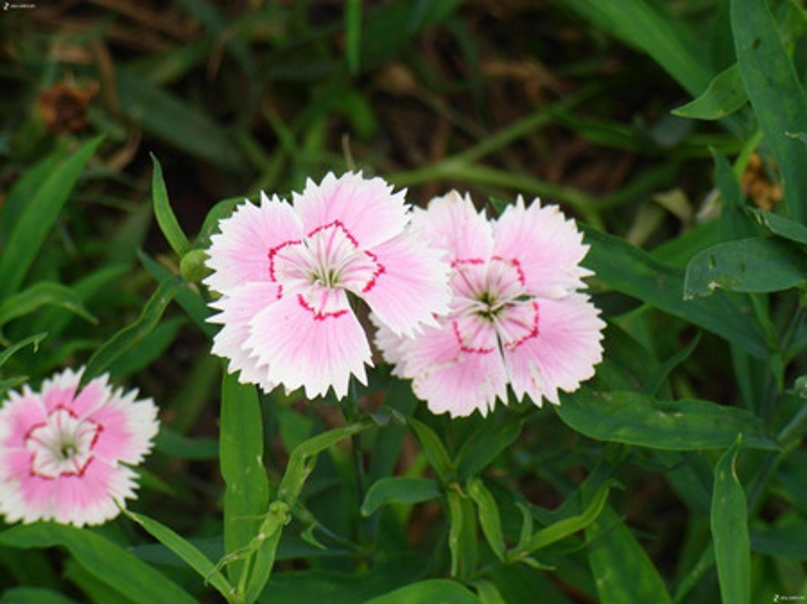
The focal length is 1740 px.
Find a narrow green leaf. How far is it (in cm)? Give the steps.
Pixel: (660, 422)
Edges: (556, 409), (777, 445)
Size in the image = √((777 - 556)² + (445 - 409)²) = 224 px
Physical size ≈ 3.7 cm
Distance from the camera = focal length × physical size / size in the image = 1740 × 3.7 / 224 = 28.7 cm
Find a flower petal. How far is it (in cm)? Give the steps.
Pixel: (309, 345)
Edges: (250, 328), (370, 362)
Size in the image = √((370 - 250)² + (362 - 328)²) = 125 px
Physical size ≈ 1.9 cm
Distance from the camera = focal length × physical size / size in the image = 1740 × 1.9 / 125 = 26.4 cm
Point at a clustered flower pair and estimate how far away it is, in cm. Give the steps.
Pixel: (409, 289)
Edges: (208, 278), (603, 325)
Size in the image = √((603 - 208)² + (325 - 278)²) = 398 px
Physical size ≈ 6.1 cm
Distance from the camera = focal length × physical size / size in the image = 1740 × 6.1 / 398 = 26.7 cm
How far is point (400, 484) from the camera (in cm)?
28.4
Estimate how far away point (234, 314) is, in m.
0.260
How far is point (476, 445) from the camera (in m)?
0.292
